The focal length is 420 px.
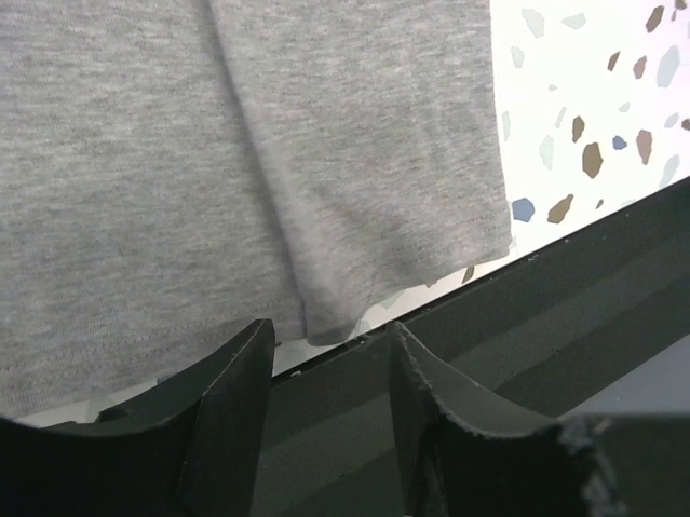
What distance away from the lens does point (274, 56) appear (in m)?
0.143

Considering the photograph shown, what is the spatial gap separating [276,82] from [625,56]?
18.0 centimetres

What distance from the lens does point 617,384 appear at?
0.271 m

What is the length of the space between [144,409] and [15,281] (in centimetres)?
9.1

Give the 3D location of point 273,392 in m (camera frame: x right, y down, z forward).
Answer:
(-0.030, 0.056, 0.176)

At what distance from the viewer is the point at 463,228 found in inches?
7.60

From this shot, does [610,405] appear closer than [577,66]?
No

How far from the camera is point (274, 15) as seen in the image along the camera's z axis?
13.9 cm

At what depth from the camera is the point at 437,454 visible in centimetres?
6.7

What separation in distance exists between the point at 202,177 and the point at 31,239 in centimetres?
5.5

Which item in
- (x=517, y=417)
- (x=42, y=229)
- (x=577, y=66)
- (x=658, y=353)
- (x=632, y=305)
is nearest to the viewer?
(x=517, y=417)

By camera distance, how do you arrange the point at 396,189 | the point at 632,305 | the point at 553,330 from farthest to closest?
the point at 632,305, the point at 553,330, the point at 396,189

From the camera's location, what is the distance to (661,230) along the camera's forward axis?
0.251 metres

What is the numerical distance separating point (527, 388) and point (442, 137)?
0.152 metres

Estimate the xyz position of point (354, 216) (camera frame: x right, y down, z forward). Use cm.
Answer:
(0.4, -1.7, 17.2)

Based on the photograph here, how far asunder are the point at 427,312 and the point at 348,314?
4.2 centimetres

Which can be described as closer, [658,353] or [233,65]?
[233,65]

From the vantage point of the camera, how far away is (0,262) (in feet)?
0.427

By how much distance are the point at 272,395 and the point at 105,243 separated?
8.7cm

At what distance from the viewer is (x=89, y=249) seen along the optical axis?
0.138 m

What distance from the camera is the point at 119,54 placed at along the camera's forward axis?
0.127 metres

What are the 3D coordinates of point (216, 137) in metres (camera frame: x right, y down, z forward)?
(-0.044, -0.041, 0.143)

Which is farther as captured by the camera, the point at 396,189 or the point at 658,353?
the point at 658,353
